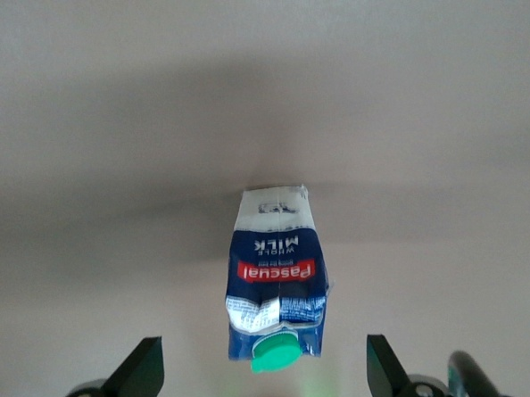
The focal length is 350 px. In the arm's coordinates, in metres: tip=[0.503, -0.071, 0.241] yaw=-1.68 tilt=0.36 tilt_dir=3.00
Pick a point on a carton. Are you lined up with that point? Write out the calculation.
Carton: at (277, 277)
Spot straight below the gripper: (278, 167)
Offset right in the picture: about 0.004 m
Offset up in the picture: about -0.019 m
Picture right, in the arm's axes = (cos(yaw), sin(yaw)) = (cos(-1.68), sin(-1.68)) = (-0.109, -0.994)
Picture up, in the arm's axes = (-sin(yaw), cos(yaw)) = (0.994, -0.109)
Move = offset right * picture right + offset up * picture up = 0.004 * (-0.109, -0.994) + (-0.019) * (0.994, -0.109) = (-0.019, -0.002) m
Goal = tip + move = (0.503, -0.071) + (-0.019, -0.002) = (0.484, -0.073) m
Distance to move = sqrt((-0.019)^2 + (-0.002)^2) = 0.019 m
Lined up (within 0.02 m)? 0.019 < 0.02, so yes
